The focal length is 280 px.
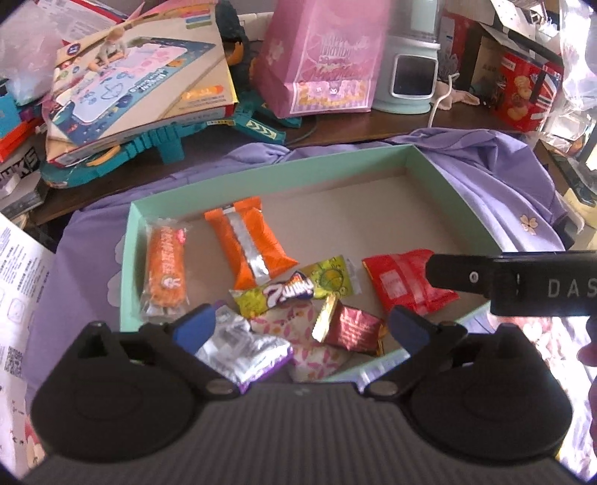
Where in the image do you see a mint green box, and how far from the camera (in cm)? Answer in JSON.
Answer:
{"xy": [449, 200], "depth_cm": 31.1}

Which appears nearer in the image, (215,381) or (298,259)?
(215,381)

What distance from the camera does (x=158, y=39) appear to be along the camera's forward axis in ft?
1.027

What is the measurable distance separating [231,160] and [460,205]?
1.015 feet

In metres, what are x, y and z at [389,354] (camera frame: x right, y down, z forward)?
(0.066, 0.086, 0.186)

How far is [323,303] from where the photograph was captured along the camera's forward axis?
0.814ft

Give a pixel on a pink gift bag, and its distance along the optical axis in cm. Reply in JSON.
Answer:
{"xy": [321, 56], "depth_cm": 35.3}

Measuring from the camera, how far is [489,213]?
0.340 meters

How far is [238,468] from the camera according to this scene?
36 mm

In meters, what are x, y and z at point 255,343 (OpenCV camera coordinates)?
(-0.035, 0.080, 0.201)

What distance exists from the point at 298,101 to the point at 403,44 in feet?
0.815

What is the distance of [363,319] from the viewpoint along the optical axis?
243 millimetres

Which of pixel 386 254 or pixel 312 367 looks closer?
pixel 312 367

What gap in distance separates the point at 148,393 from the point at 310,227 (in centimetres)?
28.6

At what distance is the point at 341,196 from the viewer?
362 millimetres

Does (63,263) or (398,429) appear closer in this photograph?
(398,429)

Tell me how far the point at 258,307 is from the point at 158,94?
1.075 feet

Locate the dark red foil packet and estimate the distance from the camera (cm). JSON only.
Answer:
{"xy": [353, 330], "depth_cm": 23.3}

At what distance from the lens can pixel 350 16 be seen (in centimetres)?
30.6

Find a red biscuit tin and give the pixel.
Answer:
[526, 93]

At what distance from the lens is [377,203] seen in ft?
1.165
